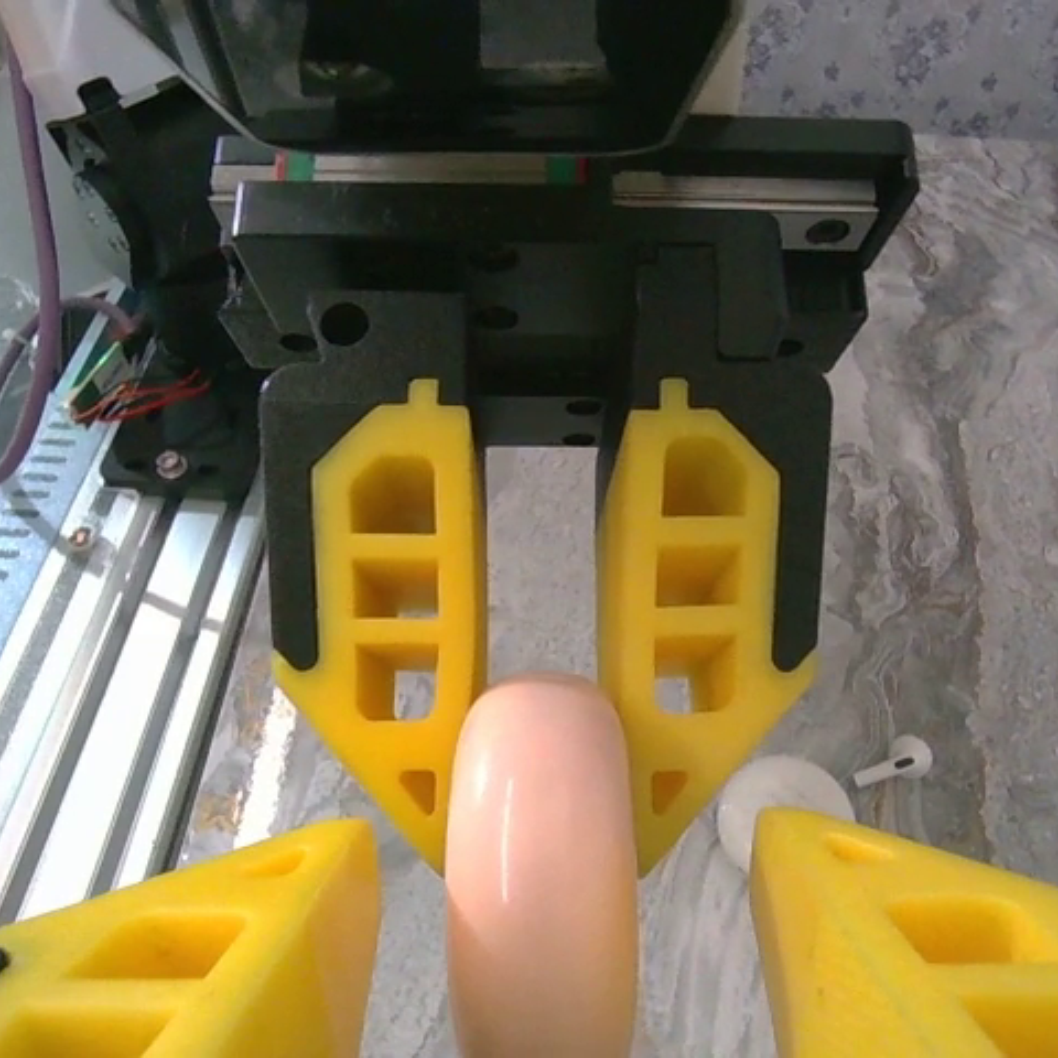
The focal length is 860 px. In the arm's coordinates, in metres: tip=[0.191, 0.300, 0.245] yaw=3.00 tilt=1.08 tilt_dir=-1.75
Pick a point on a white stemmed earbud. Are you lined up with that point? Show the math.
White stemmed earbud: pixel (909, 761)
Where the gripper would land if it went straight down: (565, 855)
Gap right in the image ~ 0.148 m
Gap up in the image ~ 0.095 m
Image right, in the arm's axes = (cos(yaw), sin(yaw)) = (cos(3.00), sin(3.00)) = (-0.990, 0.141)
Image up, in the arm's axes = (-sin(yaw), cos(yaw)) = (-0.141, -0.990)
Move = gap right * image right + gap up * image up = 0.148 * (-0.990, 0.141) + 0.095 * (-0.141, -0.990) = (-0.160, -0.073) m
Target = tip + move = (0.191, 0.300) + (-0.160, -0.073) = (0.031, 0.227) m
Length of the move = sqrt((-0.160)**2 + (-0.073)**2) = 0.176 m
Lined up (within 0.02 m)? 0.176 >= 0.02, so no
